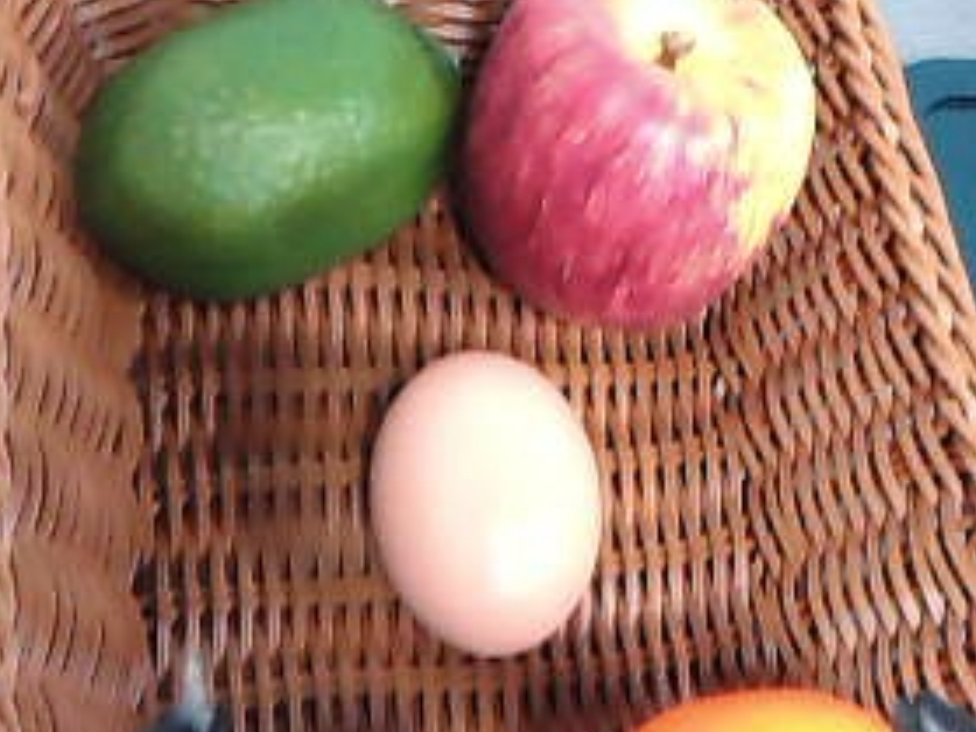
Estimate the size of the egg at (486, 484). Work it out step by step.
True size ≈ 5.7 cm
Edges: (486, 355), (486, 653)
Size in the image = 653 - 355 = 298 px
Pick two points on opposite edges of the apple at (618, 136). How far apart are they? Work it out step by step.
True size ≈ 6.7 cm
Edges: (481, 68), (781, 218)
Size in the image = √((781 - 481)² + (218 - 68)²) = 335 px
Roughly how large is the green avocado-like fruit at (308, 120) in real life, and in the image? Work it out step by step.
True size ≈ 7.9 cm
Edges: (93, 229), (446, 52)
Size in the image = √((446 - 93)² + (229 - 52)²) = 395 px
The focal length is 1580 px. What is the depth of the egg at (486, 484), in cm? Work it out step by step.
Depth = focal length · true size / size in the image = 1580 · 5.7 / 298 = 30.2 cm
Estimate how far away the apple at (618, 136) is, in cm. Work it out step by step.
Depth = focal length · true size / size in the image = 1580 · 6.7 / 335 = 31.6 cm
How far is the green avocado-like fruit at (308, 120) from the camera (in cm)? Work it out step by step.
Depth = focal length · true size / size in the image = 1580 · 7.9 / 395 = 31.6 cm
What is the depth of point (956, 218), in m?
0.41
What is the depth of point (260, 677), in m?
0.30
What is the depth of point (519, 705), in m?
0.32
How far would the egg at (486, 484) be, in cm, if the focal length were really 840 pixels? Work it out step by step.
Depth = focal length · true size / size in the image = 840 · 5.7 / 298 = 16.1 cm
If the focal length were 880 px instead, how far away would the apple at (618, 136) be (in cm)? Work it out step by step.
Depth = focal length · true size / size in the image = 880 · 6.7 / 335 = 17.6 cm
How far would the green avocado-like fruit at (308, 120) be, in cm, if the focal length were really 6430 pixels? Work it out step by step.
Depth = focal length · true size / size in the image = 6430 · 7.9 / 395 = 128.6 cm
